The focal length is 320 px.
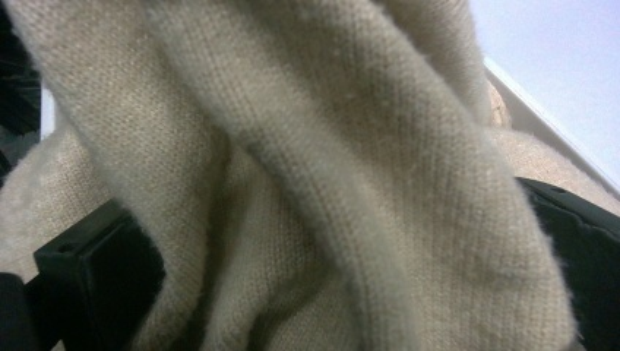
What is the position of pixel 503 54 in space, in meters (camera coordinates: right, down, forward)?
(0.163, -0.102, 0.265)

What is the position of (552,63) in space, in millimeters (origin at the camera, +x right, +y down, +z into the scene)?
(197, -92, 257)

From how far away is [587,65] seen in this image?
254 millimetres

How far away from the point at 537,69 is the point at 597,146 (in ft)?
0.253

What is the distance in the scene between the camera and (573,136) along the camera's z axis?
223mm

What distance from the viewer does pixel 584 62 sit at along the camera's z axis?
255 millimetres

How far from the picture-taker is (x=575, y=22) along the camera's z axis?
0.278 meters

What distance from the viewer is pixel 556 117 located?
0.232 meters

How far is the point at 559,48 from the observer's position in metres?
0.265

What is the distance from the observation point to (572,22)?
27.8 cm

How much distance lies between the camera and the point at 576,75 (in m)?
0.250
